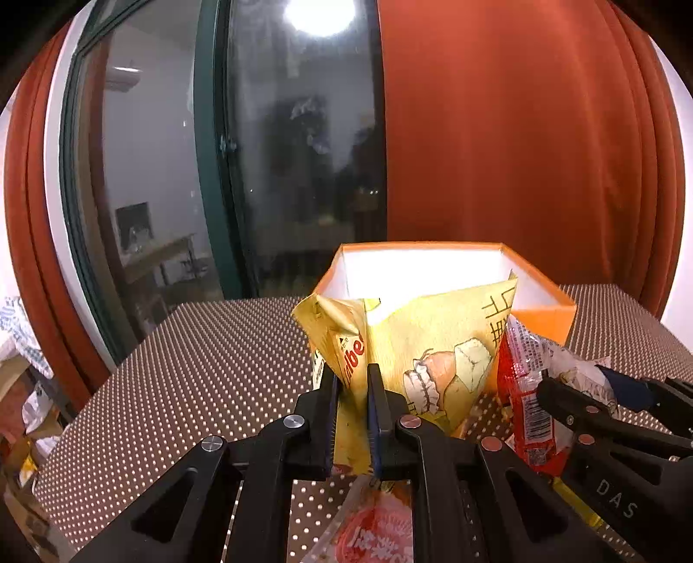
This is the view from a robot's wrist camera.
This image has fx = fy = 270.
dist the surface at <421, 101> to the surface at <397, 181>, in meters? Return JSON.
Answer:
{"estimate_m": 0.162}
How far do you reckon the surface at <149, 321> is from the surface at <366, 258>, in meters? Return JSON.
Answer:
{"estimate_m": 1.165}
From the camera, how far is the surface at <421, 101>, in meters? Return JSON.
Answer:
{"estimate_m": 0.363}
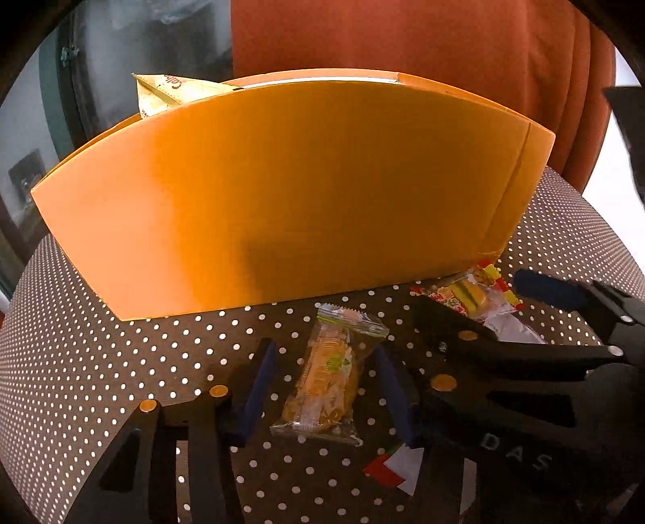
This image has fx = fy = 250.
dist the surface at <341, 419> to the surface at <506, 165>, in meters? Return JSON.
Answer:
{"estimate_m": 0.143}
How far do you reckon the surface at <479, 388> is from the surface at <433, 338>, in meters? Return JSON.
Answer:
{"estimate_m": 0.050}
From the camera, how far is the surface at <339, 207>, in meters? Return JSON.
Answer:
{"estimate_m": 0.096}
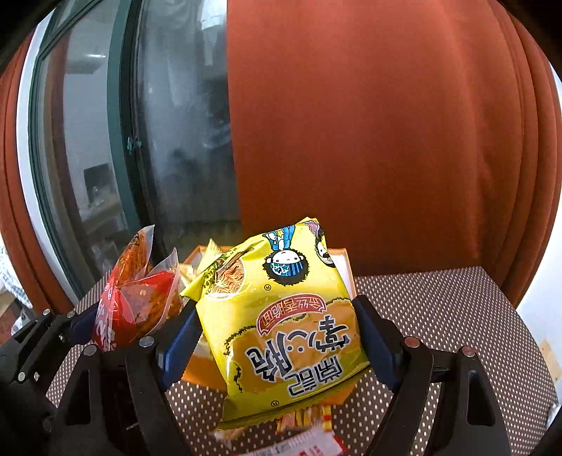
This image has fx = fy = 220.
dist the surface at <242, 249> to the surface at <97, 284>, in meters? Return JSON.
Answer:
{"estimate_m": 0.672}
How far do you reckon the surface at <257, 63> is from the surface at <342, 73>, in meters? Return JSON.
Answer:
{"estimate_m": 0.146}
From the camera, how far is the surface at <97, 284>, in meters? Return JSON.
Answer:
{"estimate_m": 0.482}
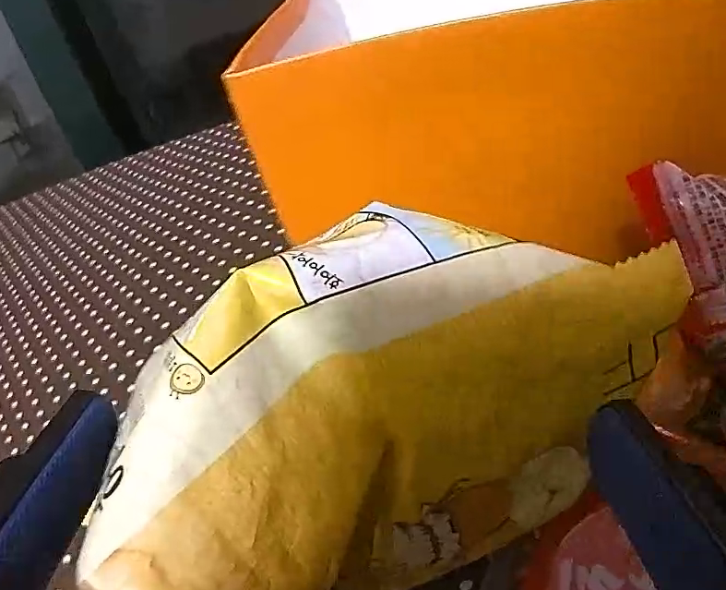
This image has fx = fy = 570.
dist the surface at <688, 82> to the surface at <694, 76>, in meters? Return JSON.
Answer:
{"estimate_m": 0.003}
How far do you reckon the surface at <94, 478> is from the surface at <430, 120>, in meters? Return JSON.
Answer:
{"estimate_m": 0.150}
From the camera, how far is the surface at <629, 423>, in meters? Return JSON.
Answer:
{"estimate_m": 0.092}
